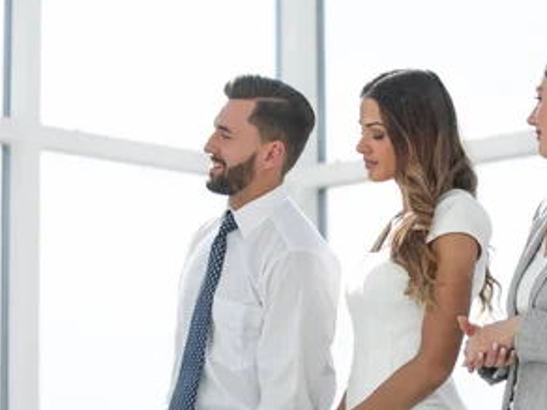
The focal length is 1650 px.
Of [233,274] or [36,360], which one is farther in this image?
[36,360]

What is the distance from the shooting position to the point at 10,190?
614 cm

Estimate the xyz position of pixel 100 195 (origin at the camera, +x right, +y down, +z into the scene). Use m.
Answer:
(-0.67, -0.04, 6.42)

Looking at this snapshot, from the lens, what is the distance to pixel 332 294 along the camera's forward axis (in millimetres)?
3605

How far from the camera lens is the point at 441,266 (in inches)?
126

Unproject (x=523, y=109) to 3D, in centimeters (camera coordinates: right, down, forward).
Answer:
(94, -36, 620)

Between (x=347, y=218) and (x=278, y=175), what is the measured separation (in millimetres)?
3003

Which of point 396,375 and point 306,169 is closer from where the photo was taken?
point 396,375

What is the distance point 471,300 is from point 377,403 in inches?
11.0

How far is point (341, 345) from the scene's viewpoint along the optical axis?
6624 millimetres

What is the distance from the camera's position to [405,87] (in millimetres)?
3318

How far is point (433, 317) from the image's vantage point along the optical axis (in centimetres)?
316

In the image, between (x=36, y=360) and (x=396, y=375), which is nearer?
(x=396, y=375)

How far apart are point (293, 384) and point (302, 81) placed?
12.0 ft

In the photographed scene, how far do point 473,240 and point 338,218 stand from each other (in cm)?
363

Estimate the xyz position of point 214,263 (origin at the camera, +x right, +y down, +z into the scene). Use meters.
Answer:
(-0.13, 0.13, 3.67)

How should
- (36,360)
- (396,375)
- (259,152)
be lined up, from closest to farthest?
(396,375) < (259,152) < (36,360)

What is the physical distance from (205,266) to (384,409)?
732 mm

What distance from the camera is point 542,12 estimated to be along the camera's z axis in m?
6.23

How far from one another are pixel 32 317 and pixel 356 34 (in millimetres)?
1869

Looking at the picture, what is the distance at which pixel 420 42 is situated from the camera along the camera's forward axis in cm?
660

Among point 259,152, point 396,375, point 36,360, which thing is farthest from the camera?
point 36,360

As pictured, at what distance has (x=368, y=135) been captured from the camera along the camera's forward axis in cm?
334
